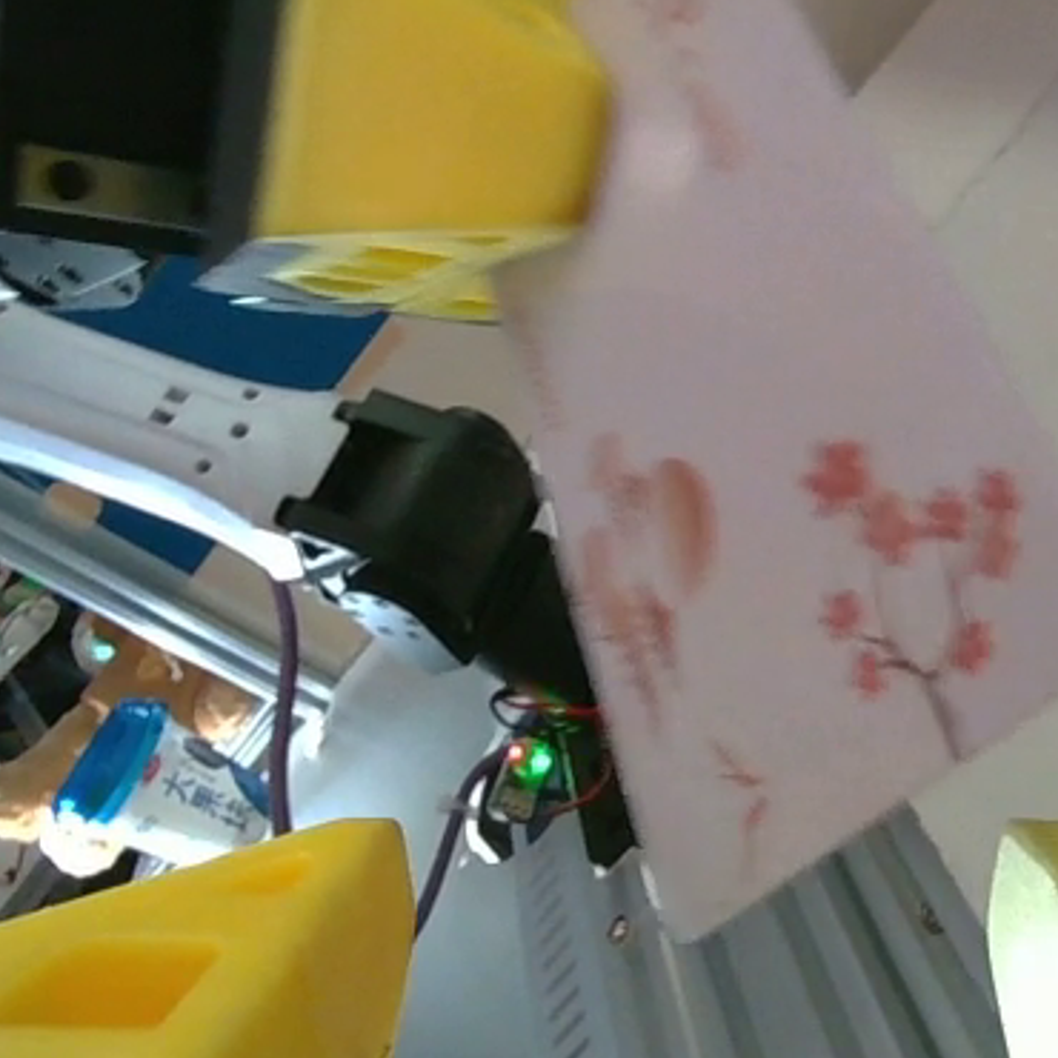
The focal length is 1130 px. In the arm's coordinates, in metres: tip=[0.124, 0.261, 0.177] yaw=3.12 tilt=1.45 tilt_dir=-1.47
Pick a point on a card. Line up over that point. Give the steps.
Card: pixel (842, 573)
Spot straight below the gripper: (702, 876)
Error right in the image ≈ 0.029 m
Error up in the image ≈ 0.004 m
Image right, in the arm's axes = (cos(yaw), sin(yaw)) = (cos(3.12), sin(3.12)) = (-1.000, 0.022)
Image up, in the arm's axes = (-sin(yaw), cos(yaw)) = (-0.022, -1.000)
Move = error right × image right + error up × image up = 0.029 × (-1.000, 0.022) + 0.004 × (-0.022, -1.000) = (-0.029, -0.003) m
Goal = tip + move = (0.124, 0.261) + (-0.029, -0.003) = (0.095, 0.258) m
Length of the move = √((-0.029)² + (-0.003)²) = 0.029 m
Lined up before the move (within 0.02 m)? 0.029 ≥ 0.02, so no
